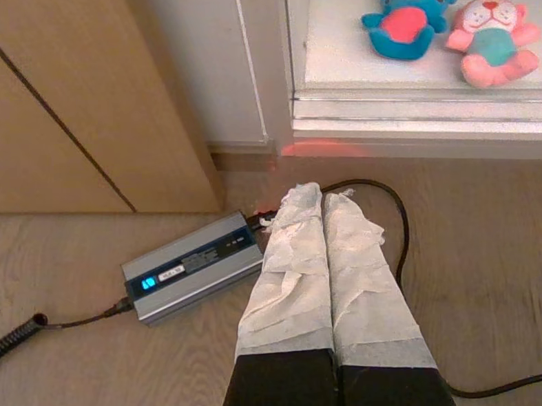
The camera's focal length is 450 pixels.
**Could you estimate how far the toys near column 408, row 19 is from the camera (cm)? Just the number.**
77.9

**What's the depth to the surface at column 369, row 56 (cm)? Just the number.**
84.2

**Give me the range from the camera to the surface at column 387, row 83. In cm, please. Just the number.**
81.2

**Give me the depth of the surface at column 228, row 272. In cm, please. Just the number.**
70.7

**depth from camera for the surface at column 480, row 111
In cm, please. Just the number.**
77.5

**How much distance lies between the toys near column 408, row 19 and the surface at column 387, row 83, point to point (cm)? Just the number.**
11.0

